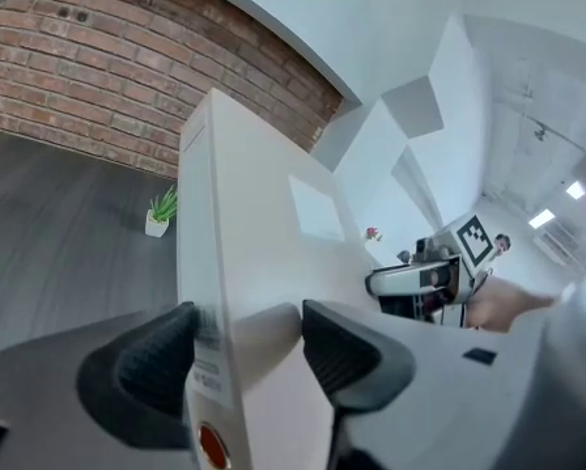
Query: What depth does the camera see the folder at (245, 303) at?
A. 8.4 cm
B. 4.1 cm
Result: A
Query: What depth does the camera see the point at (357, 329) at?
A. 6.6 cm
B. 13.5 cm
Result: A
Query: What depth does the camera see the point at (198, 174) at?
A. 15.8 cm
B. 9.4 cm
Result: B
Query: What depth does the camera see the point at (250, 135) at?
A. 22.2 cm
B. 11.5 cm
Result: B
Query: What depth does the camera see the point at (115, 139) at?
A. 44.4 cm
B. 24.5 cm
Result: A
Query: What depth does the camera see the point at (245, 195) at?
A. 2.3 cm
B. 21.0 cm
C. 4.8 cm
D. 10.0 cm
Result: D
